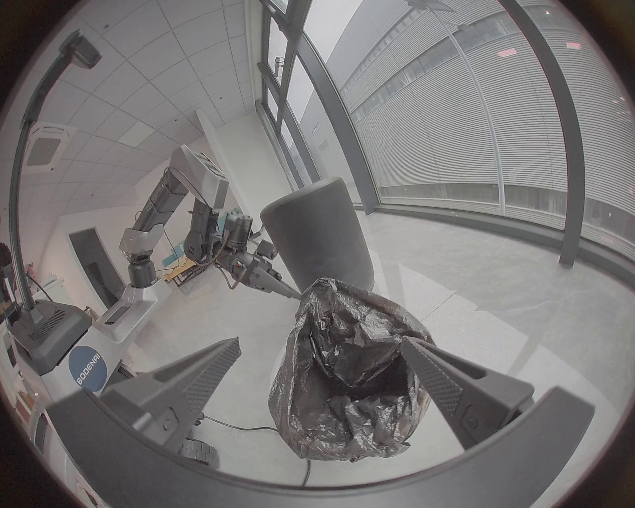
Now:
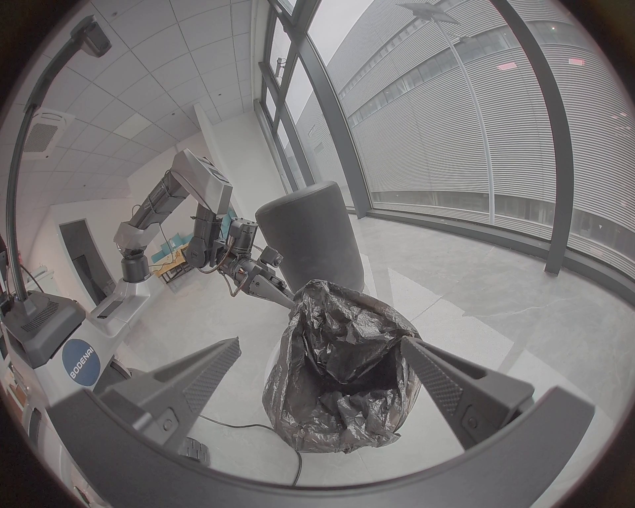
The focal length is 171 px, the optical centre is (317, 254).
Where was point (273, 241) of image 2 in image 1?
[279, 240]
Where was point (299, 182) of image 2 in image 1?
[305, 180]
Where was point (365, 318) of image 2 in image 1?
[374, 318]
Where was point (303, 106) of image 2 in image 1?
[305, 105]
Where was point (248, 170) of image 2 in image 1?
[254, 171]
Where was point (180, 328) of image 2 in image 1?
[191, 330]
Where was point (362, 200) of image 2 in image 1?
[370, 196]
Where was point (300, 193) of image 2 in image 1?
[304, 190]
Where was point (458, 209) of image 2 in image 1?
[468, 201]
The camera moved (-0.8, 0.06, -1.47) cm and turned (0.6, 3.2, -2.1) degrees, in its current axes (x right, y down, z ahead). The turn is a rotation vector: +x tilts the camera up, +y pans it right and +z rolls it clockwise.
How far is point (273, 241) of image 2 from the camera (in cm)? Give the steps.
In image 1: (279, 240)
Lens distortion: small
With the camera's turn undone = (279, 240) rotated by (-0.6, -3.2, 2.1) degrees = (269, 240)
Shift in x = 269 − 273 = -4 px, too small to triangulate
Depth ≈ 54.5 cm
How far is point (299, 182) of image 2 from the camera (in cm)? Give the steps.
In image 1: (305, 180)
Lens distortion: small
With the camera's turn undone = (305, 180) rotated by (-0.6, -3.2, 2.1) degrees = (298, 181)
Shift in x = 298 − 299 = -1 px, too small to triangulate
Depth ≈ 363.5 cm
